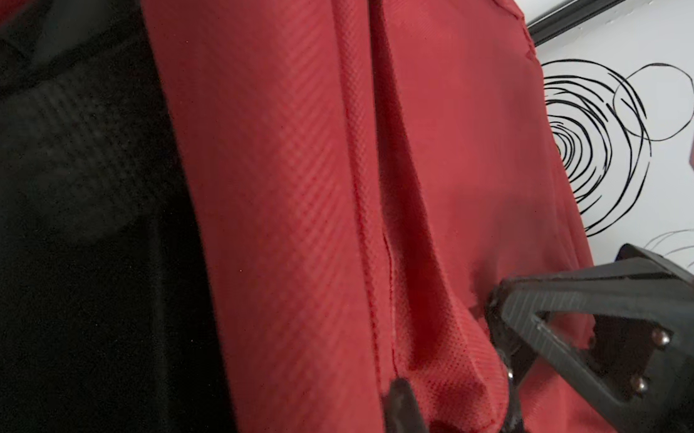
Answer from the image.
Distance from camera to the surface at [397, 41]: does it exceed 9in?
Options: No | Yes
No
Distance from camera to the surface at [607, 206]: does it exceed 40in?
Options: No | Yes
No
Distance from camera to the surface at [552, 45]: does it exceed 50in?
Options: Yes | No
No
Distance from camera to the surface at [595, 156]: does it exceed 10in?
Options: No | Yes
Yes
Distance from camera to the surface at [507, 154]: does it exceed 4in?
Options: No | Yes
Yes
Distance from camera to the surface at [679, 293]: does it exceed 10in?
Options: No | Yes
No
